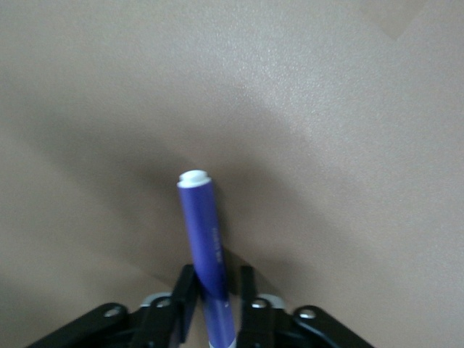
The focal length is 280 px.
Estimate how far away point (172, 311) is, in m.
0.113
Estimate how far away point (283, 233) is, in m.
0.147
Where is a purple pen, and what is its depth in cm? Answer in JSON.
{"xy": [196, 184], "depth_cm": 12.6}
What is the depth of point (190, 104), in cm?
13.3
